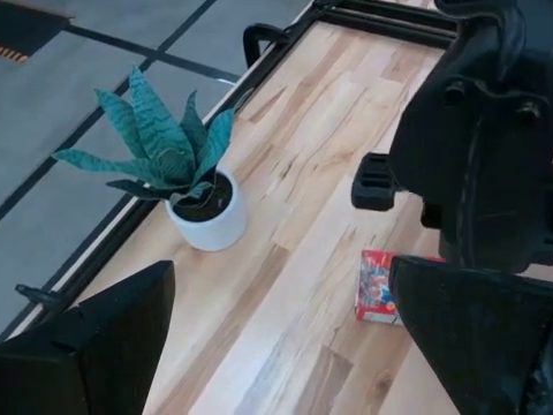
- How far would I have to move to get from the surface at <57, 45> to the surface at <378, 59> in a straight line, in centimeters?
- I'd say 251.7 centimeters.
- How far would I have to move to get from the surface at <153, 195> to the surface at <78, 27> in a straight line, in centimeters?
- I'd say 272.3 centimeters.
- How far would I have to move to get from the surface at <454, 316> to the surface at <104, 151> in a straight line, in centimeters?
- I'd say 200.7 centimeters.
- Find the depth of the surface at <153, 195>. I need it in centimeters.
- That's 40.2 centimeters.
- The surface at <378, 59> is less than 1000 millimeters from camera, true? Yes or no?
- Yes.
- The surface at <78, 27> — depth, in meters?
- About 2.486 meters from the camera.
